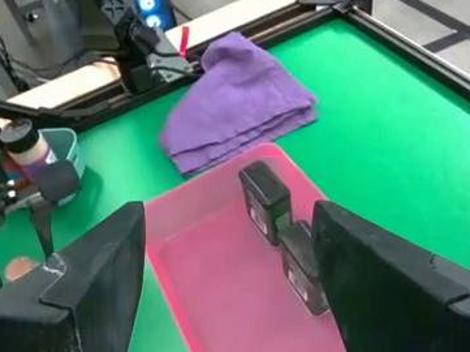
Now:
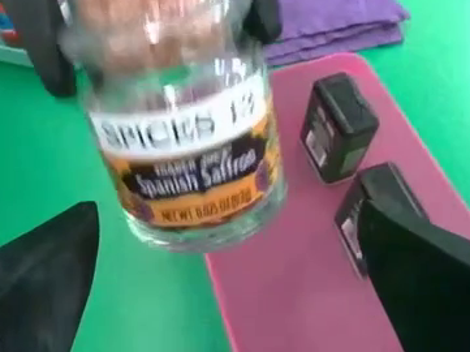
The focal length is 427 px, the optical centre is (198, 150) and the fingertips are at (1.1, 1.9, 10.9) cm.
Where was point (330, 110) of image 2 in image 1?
[253, 190]
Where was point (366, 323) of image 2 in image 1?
out of view
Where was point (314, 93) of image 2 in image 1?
[241, 179]
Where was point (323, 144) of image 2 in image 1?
[260, 216]
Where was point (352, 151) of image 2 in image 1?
[279, 218]
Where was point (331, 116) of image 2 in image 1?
[254, 195]
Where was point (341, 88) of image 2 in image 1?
[259, 171]
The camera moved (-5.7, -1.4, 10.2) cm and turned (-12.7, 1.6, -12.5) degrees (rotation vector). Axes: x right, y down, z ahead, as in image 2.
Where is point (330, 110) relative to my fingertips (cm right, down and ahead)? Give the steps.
In image 1: (253, 190)
Lens distortion: small
Corrected for the turn = (253, 190) rotated by (12.7, -1.6, 12.5) degrees = (241, 105)
Parallax in x = 241 - 330 = -89 px
Pixels from centre = 241 - 198 = 43 px
Depth = (focal length * move right - pixels from centre * move ahead) / parallax = (427 * (-5.7) - 43 * 10.2) / (-89) = (-2433.9 - 438.6) / (-89) = -2872.5 / (-89) = 32.3 cm
Right of the camera = (x - centre x) * depth / focal length = (330 - 198) * 32.3 / 427 = 10.0 cm
Down from the camera = (y - centre y) * depth / focal length = (110 - 150) * 32.3 / 427 = -3.0 cm
Offset = (right, down, depth) - fingertips = (10.0, -3.0, 32.3) - (1.1, 1.9, 10.9) = (8.9, -4.9, 21.4) cm
Would the fingertips close on that exact spot? no
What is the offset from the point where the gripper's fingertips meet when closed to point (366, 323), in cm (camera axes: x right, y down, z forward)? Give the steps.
In image 1: out of view, so can't triangulate
Depth by eye: about 31.9 cm
Right of the camera: about 12.7 cm
Down from the camera: about 13.1 cm
Offset = (right, down, depth) - fingertips = (12.7, 13.1, 31.9) - (1.1, 1.9, 10.9) = (11.6, 11.2, 21.0) cm
Would the fingertips close on that exact spot? no
